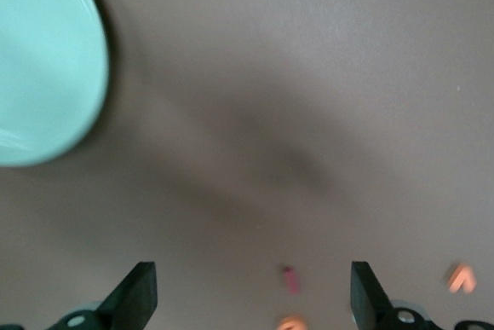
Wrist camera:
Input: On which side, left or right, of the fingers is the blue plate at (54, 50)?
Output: The answer is left.
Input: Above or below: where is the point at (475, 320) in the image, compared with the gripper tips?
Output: The point at (475, 320) appears below the gripper tips in the image.
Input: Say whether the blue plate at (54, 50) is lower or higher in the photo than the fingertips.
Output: The blue plate at (54, 50) is higher in the photo.
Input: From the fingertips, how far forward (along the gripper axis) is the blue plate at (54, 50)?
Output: Looks like 4.7 in.
